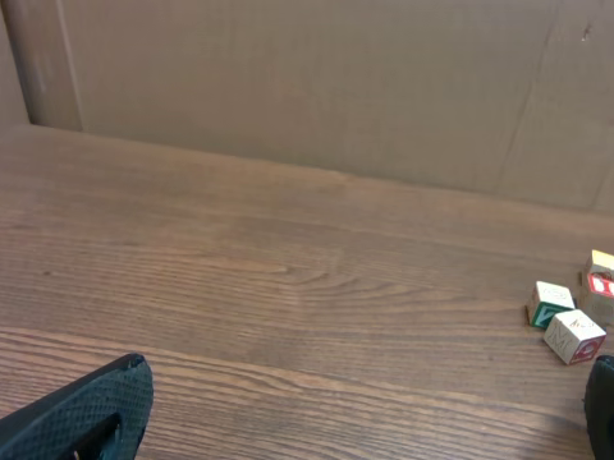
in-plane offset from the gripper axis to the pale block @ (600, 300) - right: 222 mm, down: 156 mm
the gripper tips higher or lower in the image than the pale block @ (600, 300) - lower
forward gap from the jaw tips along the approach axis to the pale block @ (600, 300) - 247 mm
